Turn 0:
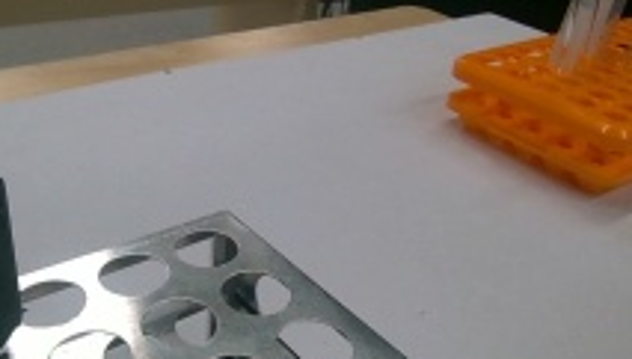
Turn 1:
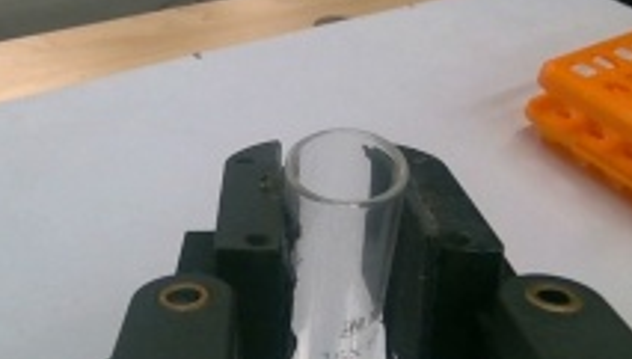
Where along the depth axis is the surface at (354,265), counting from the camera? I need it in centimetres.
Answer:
Its depth is about 8.9 cm.
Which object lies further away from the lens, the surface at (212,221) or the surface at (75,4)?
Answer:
Probably the surface at (75,4).
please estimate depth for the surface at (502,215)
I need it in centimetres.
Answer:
It's roughly 33.6 cm from the lens.
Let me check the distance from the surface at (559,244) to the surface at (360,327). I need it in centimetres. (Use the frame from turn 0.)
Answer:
Estimated: 21.3 cm.
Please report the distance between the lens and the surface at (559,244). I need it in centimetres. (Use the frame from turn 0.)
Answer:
Maybe 34.4 cm.
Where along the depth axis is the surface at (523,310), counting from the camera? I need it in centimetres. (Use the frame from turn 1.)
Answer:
Close to 7.3 cm.
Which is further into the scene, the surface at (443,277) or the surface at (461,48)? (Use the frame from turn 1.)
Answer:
The surface at (461,48), it's more distant.
